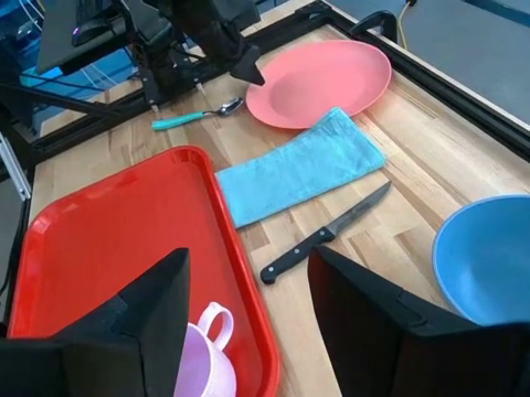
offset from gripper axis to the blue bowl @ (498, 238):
Right: 10.7in, down: 4.1in
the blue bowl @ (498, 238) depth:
13.9in
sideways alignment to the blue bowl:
Right: 10.7in
